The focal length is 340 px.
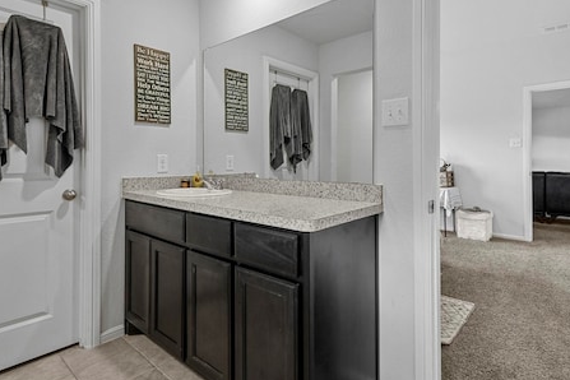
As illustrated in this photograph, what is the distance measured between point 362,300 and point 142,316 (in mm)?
1356

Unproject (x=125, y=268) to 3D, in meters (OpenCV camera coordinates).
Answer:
(-1.01, 0.49, 2.30)

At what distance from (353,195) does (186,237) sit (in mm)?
849

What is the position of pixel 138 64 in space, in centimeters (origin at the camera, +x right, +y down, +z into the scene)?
(-95, -83, 222)

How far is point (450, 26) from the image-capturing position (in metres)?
3.84

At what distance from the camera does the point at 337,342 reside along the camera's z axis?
1.39 metres

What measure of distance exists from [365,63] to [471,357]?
66.3 inches

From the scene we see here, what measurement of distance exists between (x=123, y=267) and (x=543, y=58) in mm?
5148

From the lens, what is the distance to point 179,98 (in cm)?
245

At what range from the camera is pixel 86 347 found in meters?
2.19

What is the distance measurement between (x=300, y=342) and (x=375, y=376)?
60cm

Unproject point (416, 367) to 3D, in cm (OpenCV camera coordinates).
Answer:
(57, 75, 153)

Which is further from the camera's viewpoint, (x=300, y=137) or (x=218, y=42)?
(x=218, y=42)

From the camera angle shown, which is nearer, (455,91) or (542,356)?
(542,356)

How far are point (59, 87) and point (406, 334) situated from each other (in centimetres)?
219

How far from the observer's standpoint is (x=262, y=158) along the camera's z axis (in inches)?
87.1

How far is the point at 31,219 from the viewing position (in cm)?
199

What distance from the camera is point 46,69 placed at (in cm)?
189

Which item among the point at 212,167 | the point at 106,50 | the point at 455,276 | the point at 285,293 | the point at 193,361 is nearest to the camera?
the point at 285,293

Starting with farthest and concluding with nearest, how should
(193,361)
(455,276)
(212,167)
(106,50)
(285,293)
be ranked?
(455,276) → (212,167) → (106,50) → (193,361) → (285,293)

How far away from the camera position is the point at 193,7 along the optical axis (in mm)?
2479

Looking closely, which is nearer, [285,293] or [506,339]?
[285,293]

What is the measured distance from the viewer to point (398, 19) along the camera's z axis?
1.45 meters
